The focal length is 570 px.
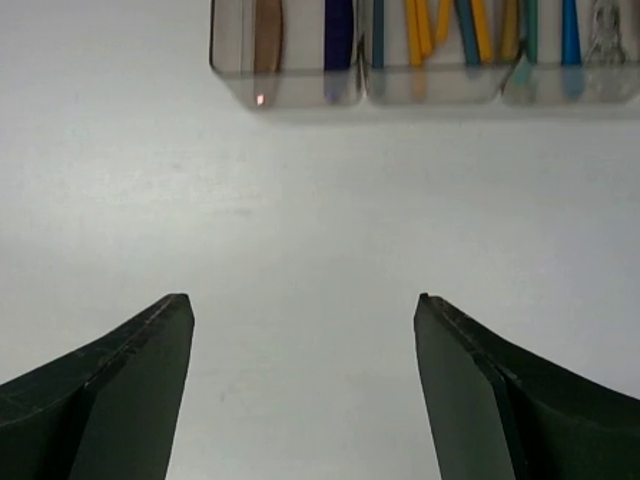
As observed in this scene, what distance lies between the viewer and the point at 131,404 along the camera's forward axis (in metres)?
0.10

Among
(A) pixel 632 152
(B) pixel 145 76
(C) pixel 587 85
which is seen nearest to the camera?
(C) pixel 587 85

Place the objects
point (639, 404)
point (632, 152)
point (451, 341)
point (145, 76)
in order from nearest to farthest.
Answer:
1. point (639, 404)
2. point (451, 341)
3. point (632, 152)
4. point (145, 76)

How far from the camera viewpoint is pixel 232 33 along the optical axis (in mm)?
348

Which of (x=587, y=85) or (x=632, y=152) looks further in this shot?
(x=632, y=152)

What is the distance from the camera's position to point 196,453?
1.082 feet

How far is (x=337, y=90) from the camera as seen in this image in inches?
13.34

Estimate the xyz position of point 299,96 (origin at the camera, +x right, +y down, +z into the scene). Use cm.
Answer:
(-1.2, -8.7, 34.1)

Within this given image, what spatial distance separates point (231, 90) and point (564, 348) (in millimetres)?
245

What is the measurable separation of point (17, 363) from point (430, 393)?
0.30m

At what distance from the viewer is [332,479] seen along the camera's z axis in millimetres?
322

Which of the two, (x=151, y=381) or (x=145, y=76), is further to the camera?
(x=145, y=76)

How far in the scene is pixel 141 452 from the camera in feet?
0.35

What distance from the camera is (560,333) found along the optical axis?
0.32 meters

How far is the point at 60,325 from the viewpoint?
0.34 m

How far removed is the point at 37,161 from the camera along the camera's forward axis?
1.160 feet

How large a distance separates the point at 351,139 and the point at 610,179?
5.84 inches

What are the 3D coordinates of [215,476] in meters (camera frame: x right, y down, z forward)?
(-0.061, 0.137, 0.328)

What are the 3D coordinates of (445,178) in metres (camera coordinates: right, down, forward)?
(0.073, -0.036, 0.330)

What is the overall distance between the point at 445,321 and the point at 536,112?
0.25 m

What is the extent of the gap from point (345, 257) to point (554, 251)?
11.7 centimetres

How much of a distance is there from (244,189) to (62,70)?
14.6 cm
